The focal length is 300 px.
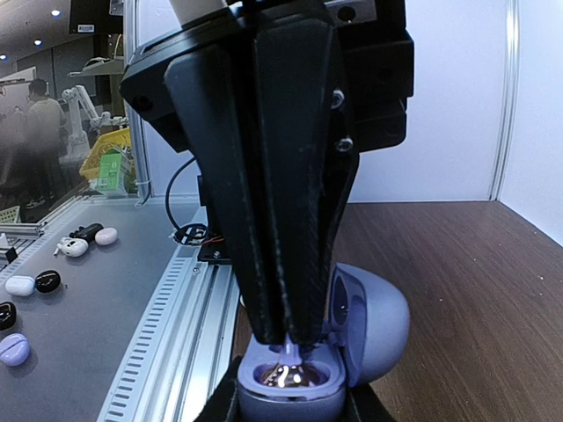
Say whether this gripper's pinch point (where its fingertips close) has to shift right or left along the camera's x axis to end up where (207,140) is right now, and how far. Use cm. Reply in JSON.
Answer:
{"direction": "left", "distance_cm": 2.0}

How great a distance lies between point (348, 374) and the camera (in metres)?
0.065

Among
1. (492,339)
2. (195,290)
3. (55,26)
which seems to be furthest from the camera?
(55,26)

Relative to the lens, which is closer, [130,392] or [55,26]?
[130,392]

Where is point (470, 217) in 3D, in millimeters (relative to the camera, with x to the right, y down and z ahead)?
(447, 21, 629)

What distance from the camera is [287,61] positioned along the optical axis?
0.209 ft

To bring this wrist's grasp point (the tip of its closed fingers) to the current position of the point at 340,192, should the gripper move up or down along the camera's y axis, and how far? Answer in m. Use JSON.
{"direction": "up", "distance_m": 0.060}

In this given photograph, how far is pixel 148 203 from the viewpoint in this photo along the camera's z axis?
710 millimetres

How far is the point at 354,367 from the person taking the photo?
0.061 metres

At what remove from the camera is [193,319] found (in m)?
0.355

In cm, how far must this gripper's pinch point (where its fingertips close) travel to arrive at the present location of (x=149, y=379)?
26.2

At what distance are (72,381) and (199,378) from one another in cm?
15.5

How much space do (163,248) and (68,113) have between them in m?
1.009

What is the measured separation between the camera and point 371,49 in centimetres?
8.9

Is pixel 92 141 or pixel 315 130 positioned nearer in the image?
pixel 315 130

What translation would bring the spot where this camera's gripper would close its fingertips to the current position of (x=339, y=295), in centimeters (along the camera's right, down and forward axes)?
(1.6, -2.6, 0.2)

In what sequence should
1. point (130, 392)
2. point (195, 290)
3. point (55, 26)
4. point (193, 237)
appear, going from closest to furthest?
1. point (130, 392)
2. point (195, 290)
3. point (193, 237)
4. point (55, 26)

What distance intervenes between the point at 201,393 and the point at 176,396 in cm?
2.7

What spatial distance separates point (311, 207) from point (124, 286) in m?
0.447

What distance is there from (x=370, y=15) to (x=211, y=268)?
0.440 meters

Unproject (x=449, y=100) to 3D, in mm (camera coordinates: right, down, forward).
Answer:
(431, -284, 666)

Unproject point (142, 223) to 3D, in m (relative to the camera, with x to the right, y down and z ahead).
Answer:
(-0.314, 0.032, 0.607)

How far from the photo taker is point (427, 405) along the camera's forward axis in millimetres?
232

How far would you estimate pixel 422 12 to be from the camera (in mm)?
572

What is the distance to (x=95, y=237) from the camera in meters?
0.511

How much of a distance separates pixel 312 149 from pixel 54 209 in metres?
0.924

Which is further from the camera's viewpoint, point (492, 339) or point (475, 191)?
point (475, 191)
